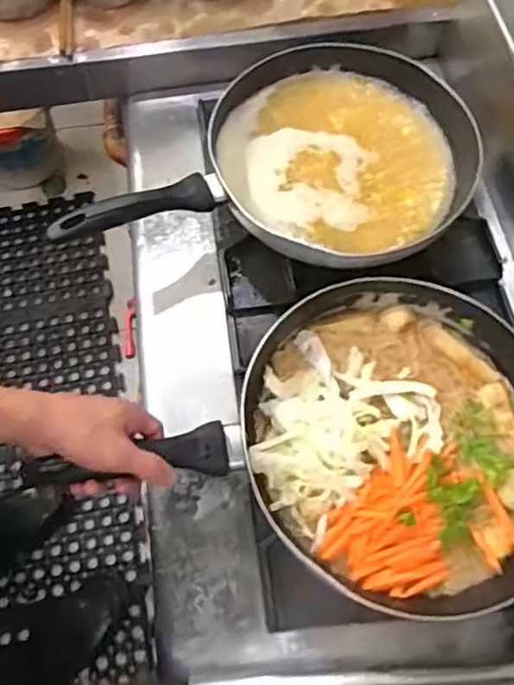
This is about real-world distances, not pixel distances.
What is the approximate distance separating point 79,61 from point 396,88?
0.392 m

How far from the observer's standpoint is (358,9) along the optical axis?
0.795 metres

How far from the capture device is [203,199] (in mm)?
641

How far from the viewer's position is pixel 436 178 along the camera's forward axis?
2.350 ft

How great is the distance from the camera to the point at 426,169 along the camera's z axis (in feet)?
2.363

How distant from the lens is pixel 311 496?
61.4 centimetres

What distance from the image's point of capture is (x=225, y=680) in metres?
0.606

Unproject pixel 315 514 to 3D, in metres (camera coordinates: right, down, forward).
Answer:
(0.048, 0.143, 0.611)

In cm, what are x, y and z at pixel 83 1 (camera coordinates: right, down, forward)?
(-22.8, -45.1, 77.3)

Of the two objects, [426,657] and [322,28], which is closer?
[426,657]

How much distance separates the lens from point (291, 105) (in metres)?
0.738

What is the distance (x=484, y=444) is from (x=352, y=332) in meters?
0.152

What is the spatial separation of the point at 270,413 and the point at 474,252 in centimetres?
29.7

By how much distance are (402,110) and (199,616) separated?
570mm

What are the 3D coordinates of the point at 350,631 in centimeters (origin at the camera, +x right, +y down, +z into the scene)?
(7.7, 24.4, 63.3)

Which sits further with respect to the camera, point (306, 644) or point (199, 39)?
point (199, 39)

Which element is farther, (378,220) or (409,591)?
(378,220)

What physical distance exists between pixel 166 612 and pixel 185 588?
26mm

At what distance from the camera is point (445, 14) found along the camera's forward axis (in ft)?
2.601

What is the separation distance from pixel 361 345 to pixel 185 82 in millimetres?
429

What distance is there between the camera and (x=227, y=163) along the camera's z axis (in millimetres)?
714

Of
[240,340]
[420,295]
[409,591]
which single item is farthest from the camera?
[240,340]

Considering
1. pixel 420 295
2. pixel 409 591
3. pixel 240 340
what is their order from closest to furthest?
pixel 409 591
pixel 420 295
pixel 240 340
